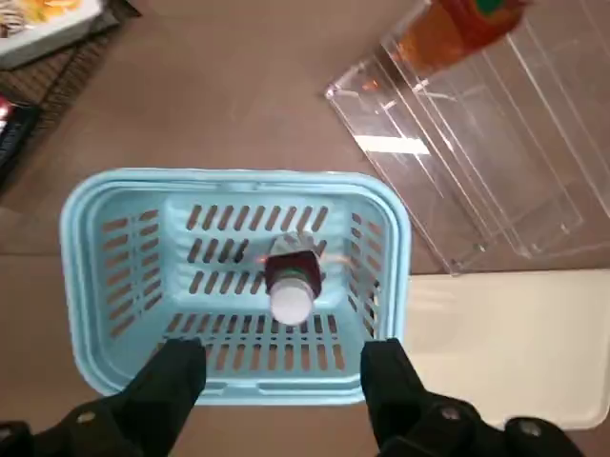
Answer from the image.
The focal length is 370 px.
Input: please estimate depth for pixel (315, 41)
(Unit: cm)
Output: approximately 47.7 cm
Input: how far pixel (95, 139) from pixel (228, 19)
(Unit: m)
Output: approximately 0.236 m
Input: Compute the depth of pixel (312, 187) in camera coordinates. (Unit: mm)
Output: approximately 336 mm
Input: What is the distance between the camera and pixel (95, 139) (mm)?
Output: approximately 490 mm
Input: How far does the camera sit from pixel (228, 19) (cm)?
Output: approximately 46.8 cm
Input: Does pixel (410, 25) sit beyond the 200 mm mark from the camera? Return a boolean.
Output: true
